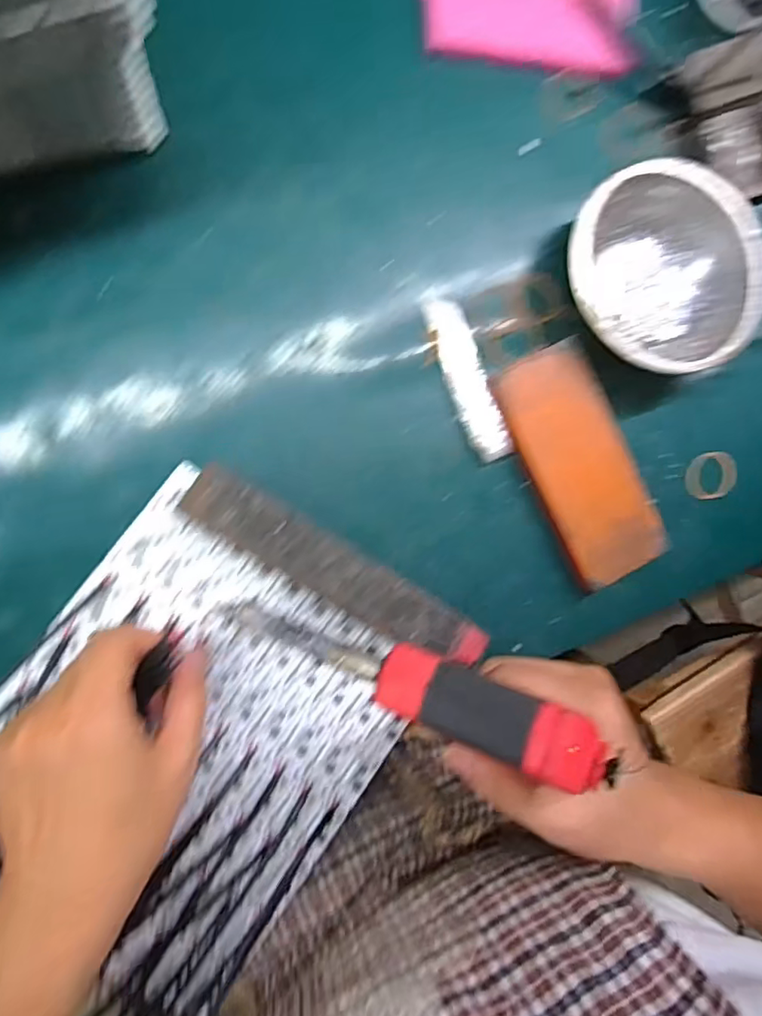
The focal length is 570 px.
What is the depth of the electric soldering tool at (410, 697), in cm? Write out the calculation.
Edge pixels: (235, 605), (612, 775)
Real size across the line of sight ≈ 17.9 cm
Size in pixels = sqrt((612 - 235)^2 + (775 - 605)^2) = 414 px
Distance = focal length * real size / size in pixels = 570 * 17.9 / 414 = 24.6 cm
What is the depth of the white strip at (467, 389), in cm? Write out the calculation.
Edge pixels: (437, 297), (496, 461)
Real size across the line of sight ≈ 10.9 cm
Size in pixels = sqrt((496 - 437)^2 + (461 - 297)^2) = 174 px
Distance = focal length * real size / size in pixels = 570 * 10.9 / 174 = 35.7 cm
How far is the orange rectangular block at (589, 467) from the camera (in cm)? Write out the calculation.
Edge pixels: (527, 355), (632, 572)
Real size across the line of sight ≈ 15.3 cm
Size in pixels = sqrt((632 - 527)^2 + (572 - 355)^2) = 241 px
Distance = focal length * real size / size in pixels = 570 * 15.3 / 241 = 36.2 cm
